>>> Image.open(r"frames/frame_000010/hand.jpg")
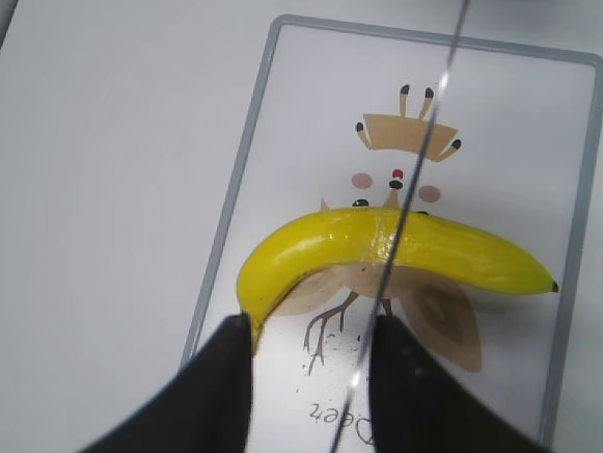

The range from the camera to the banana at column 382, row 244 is 29.2 centimeters.
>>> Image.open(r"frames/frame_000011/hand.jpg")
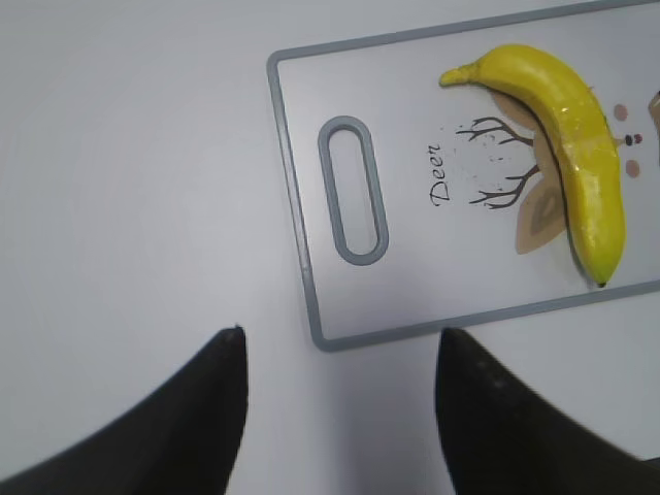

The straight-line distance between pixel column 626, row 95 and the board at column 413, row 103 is 15.9 centimeters.
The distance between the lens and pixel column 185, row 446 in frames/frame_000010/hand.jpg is 8.0 centimeters.
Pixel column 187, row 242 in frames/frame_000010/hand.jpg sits 35.2 centimeters from the camera.
